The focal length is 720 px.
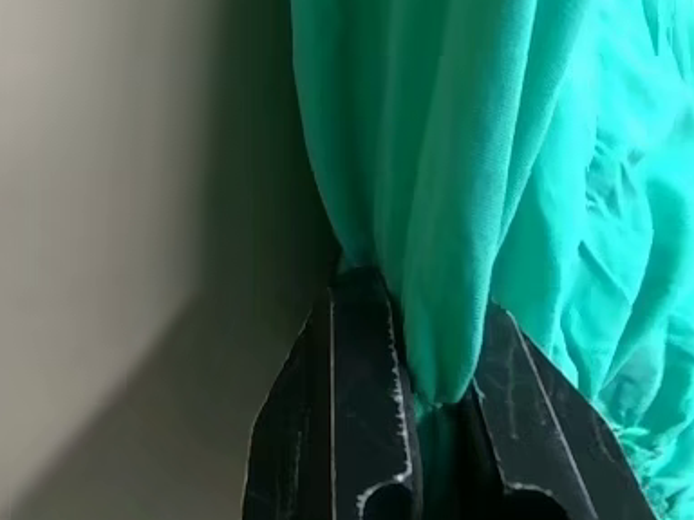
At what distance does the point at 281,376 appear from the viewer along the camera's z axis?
7.1cm

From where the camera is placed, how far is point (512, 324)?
7.5 cm

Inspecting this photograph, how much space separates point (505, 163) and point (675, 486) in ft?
0.45

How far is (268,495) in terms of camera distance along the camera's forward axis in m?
0.06

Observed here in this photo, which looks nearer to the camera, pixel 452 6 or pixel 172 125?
pixel 452 6

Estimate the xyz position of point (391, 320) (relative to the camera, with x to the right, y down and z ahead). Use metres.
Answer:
(0.004, 0.006, 0.073)

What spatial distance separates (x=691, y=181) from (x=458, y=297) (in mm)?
120

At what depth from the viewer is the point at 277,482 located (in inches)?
2.41

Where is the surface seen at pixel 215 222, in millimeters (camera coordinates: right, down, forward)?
(-17, -5, 95)

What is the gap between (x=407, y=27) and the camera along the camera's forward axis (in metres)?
0.07

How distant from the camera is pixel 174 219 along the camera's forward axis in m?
0.09

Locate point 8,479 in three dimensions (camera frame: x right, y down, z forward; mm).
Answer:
(-35, 23, 74)

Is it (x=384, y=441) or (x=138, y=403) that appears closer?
(x=384, y=441)

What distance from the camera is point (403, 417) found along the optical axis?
0.06m

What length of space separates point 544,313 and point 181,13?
2.37 inches

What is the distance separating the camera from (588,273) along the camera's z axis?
122 millimetres

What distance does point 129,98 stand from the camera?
84 mm
